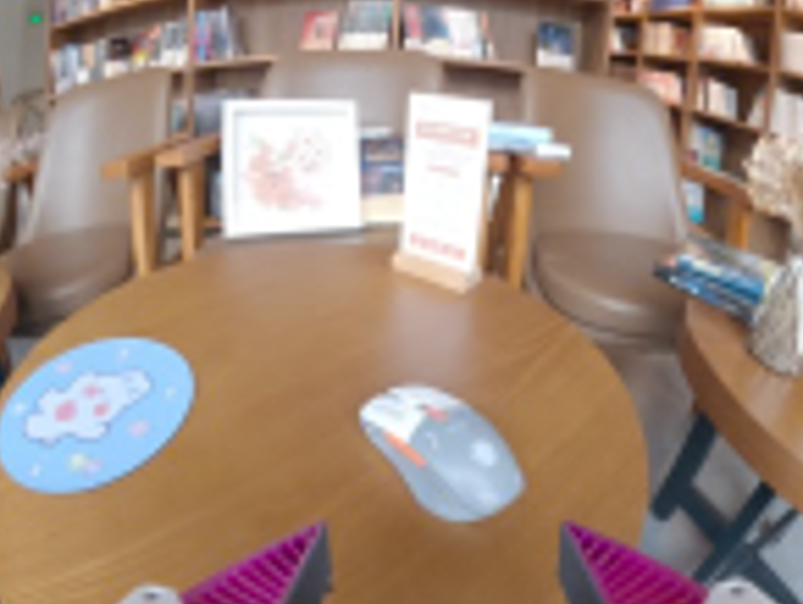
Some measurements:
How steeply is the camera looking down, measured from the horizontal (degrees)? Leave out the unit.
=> 28
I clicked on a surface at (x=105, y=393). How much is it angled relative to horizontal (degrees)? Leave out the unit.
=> 1
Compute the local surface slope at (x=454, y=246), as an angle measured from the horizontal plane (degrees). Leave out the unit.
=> 89
